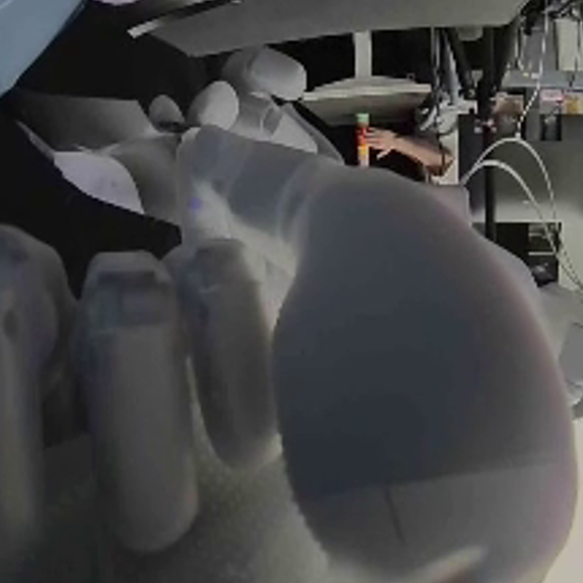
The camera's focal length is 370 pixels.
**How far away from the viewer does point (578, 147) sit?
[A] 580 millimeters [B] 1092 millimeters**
[B]

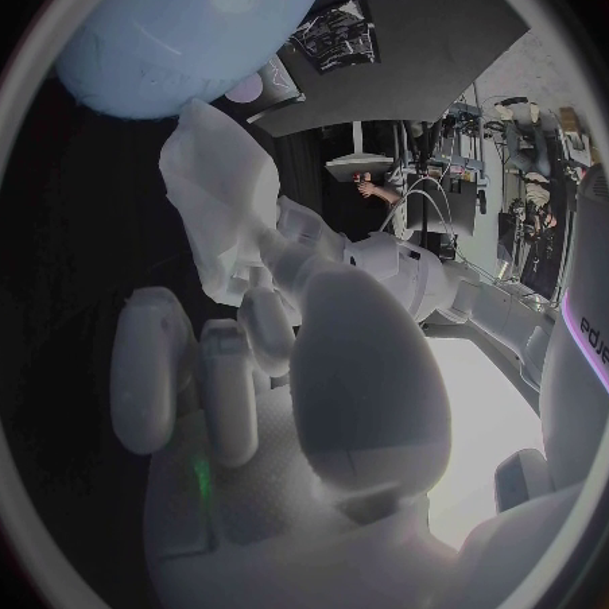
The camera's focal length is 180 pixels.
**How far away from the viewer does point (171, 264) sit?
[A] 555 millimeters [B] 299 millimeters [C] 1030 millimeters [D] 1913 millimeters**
[A]

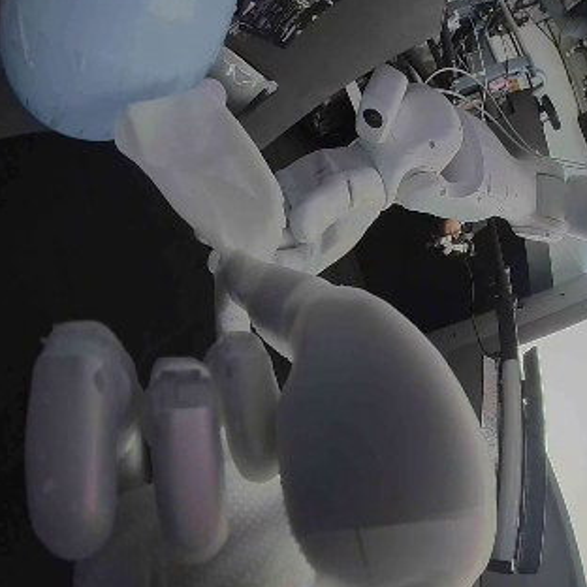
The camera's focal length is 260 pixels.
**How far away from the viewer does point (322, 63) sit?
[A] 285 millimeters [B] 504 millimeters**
[B]

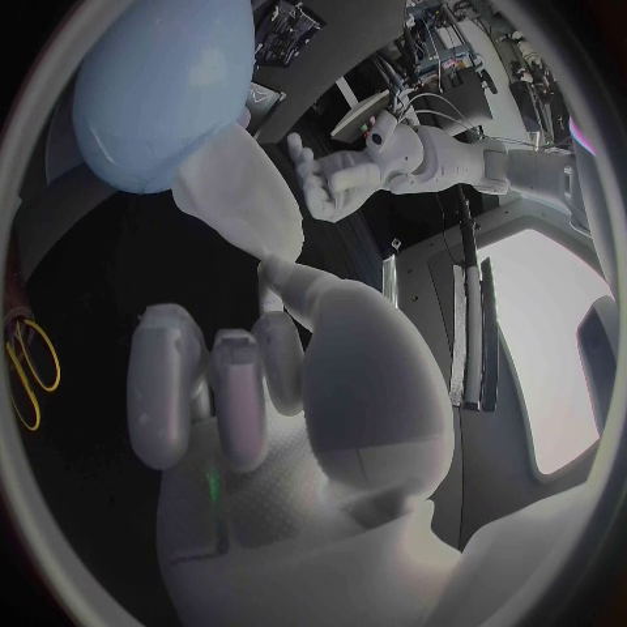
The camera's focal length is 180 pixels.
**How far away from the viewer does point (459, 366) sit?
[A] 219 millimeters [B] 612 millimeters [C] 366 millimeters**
[C]

